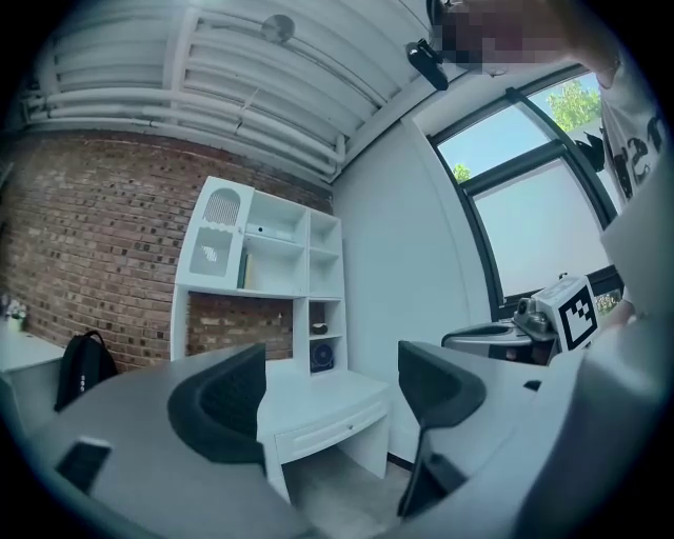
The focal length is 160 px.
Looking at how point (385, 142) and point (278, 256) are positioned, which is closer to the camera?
point (278, 256)

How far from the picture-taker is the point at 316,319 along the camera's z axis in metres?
1.278

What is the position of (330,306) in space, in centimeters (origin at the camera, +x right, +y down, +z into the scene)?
(-5.6, 31.7, 125.0)

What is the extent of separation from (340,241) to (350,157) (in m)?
1.118

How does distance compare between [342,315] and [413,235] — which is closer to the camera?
[413,235]

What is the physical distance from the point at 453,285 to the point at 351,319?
82.4 cm

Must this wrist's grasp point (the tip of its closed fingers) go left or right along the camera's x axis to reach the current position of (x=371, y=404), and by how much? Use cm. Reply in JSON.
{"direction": "right", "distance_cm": 16.5}

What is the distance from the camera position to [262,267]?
44.10 inches

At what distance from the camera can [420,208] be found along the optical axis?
0.994 meters

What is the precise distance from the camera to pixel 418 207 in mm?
1008

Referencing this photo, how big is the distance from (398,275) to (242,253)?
1021 mm

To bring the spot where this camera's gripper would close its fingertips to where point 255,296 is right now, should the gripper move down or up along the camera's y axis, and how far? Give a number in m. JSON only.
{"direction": "down", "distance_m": 0.141}

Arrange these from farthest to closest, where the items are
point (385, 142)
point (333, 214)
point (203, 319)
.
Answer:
1. point (333, 214)
2. point (385, 142)
3. point (203, 319)

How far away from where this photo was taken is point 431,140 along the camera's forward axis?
3.771 feet

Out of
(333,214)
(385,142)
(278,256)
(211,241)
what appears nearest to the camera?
(211,241)

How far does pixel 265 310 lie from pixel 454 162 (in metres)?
1.925

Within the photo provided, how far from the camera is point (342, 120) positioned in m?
1.404

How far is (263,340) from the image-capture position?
105.0 cm

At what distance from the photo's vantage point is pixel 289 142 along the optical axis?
4.225 feet

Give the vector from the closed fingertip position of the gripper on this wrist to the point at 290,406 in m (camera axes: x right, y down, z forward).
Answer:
(-0.212, 0.555, 0.439)

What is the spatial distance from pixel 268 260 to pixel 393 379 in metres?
1.231

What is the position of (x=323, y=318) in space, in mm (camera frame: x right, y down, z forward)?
(-113, 436, 1316)

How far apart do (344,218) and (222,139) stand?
4.750 ft

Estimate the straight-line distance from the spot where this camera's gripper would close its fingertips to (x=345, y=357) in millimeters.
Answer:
1083

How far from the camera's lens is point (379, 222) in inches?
50.01

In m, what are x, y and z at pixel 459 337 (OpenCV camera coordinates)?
(0.148, 0.085, 0.156)
